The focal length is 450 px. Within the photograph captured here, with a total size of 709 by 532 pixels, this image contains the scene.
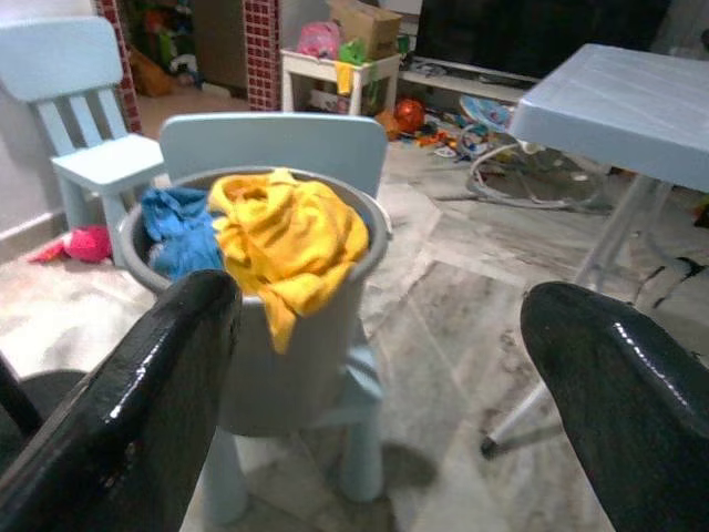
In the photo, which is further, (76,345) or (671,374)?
(76,345)

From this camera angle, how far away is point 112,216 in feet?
4.139

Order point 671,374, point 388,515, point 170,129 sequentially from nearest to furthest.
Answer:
1. point 671,374
2. point 170,129
3. point 388,515

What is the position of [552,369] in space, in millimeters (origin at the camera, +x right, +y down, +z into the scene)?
(39, 21, 91)

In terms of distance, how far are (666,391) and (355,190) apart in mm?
611

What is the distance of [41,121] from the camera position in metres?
1.260

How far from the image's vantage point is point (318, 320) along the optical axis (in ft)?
1.545

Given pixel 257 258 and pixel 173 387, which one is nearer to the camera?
pixel 173 387

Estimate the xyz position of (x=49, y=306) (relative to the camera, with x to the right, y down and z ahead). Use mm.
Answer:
(-830, 104, 1196)

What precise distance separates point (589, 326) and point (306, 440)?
938 millimetres

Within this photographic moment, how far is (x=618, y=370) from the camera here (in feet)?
0.229

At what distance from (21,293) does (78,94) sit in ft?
1.910

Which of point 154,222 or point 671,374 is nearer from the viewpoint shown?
point 671,374

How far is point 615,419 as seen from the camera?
71 millimetres

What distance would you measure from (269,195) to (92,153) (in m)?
1.079

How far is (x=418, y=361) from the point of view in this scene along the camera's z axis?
1.141m

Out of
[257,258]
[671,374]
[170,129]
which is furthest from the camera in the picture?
[170,129]

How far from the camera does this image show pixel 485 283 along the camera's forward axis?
1431 mm

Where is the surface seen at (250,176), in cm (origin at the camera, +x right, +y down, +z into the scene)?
(-15.7, -13.0, 64.8)

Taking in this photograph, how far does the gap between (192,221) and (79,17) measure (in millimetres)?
1126

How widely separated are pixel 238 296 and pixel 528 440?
1.035m

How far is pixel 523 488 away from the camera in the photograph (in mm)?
898

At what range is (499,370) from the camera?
114.1 centimetres
